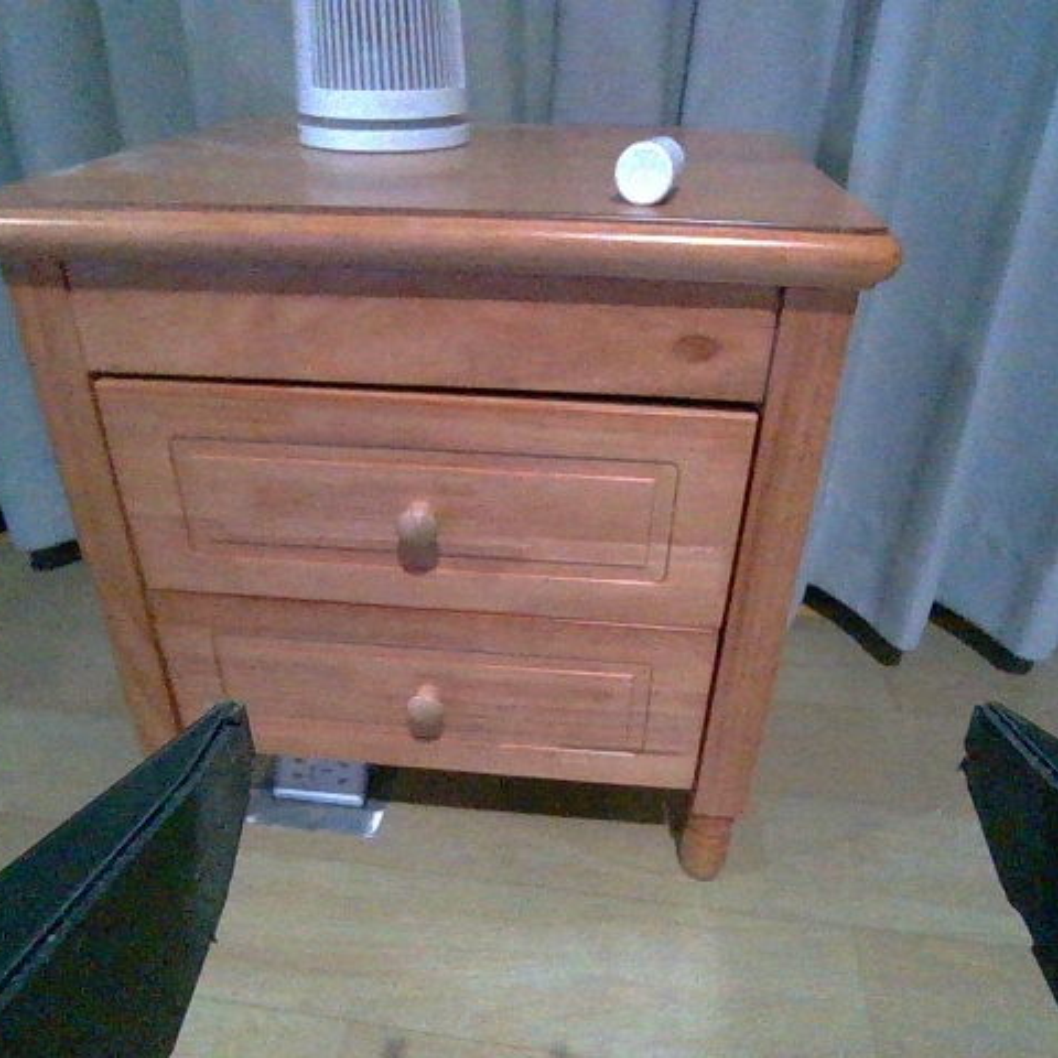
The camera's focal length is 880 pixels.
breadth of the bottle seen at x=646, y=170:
3 cm.
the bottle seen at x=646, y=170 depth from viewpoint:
44 cm.
